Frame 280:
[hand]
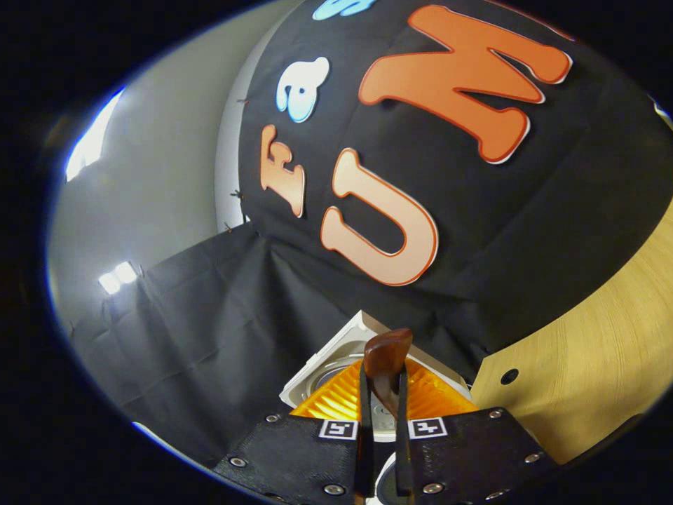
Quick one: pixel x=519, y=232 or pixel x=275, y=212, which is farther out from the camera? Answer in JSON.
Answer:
{"answer": "pixel x=275, y=212"}
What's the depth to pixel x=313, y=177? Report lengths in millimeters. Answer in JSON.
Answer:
{"answer_mm": 629}
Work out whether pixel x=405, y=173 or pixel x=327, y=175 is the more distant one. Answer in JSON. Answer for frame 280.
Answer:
{"answer": "pixel x=327, y=175"}
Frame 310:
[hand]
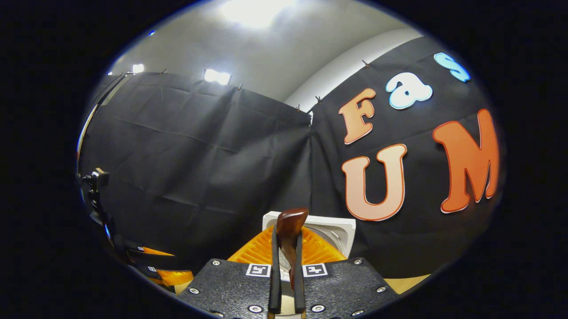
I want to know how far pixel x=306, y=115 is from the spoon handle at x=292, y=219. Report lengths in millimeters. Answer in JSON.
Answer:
{"answer_mm": 1457}
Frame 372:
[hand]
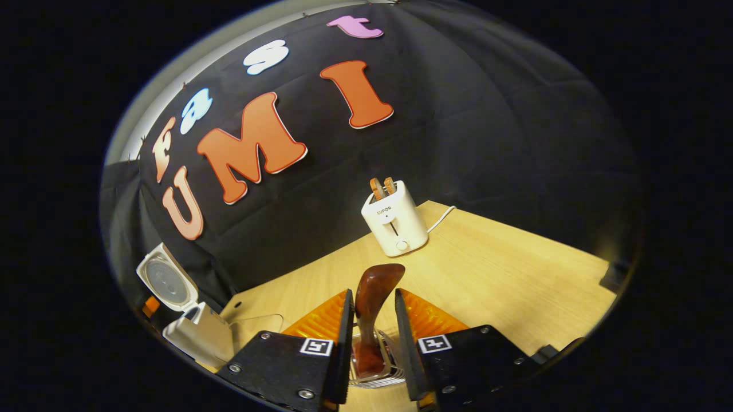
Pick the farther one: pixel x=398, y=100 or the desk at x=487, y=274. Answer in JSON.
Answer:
{"answer": "pixel x=398, y=100"}
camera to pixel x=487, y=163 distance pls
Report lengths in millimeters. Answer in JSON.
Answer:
{"answer_mm": 560}
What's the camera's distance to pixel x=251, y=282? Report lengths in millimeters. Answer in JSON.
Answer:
{"answer_mm": 702}
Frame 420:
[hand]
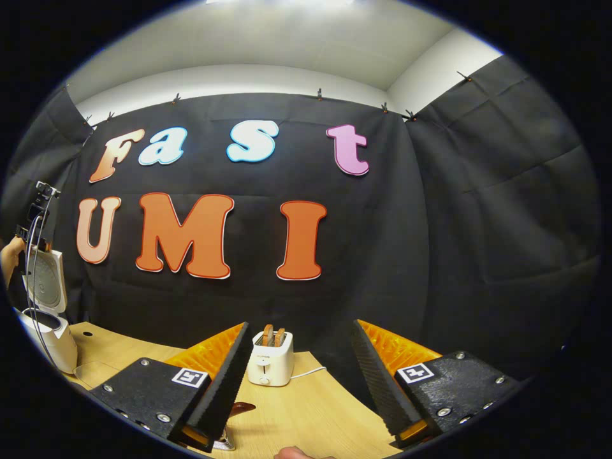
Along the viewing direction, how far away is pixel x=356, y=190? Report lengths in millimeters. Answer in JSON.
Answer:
{"answer_mm": 783}
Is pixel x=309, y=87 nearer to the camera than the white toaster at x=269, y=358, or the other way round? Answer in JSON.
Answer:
{"answer": "white toaster at x=269, y=358"}
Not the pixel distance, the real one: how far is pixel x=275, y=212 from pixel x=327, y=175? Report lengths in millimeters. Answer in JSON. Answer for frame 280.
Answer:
{"answer_mm": 449}
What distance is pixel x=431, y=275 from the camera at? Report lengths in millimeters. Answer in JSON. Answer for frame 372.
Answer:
{"answer_mm": 373}
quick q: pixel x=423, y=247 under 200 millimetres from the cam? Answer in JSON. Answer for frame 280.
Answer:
{"answer": false}
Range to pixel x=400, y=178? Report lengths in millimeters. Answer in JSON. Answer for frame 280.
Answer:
{"answer_mm": 421}
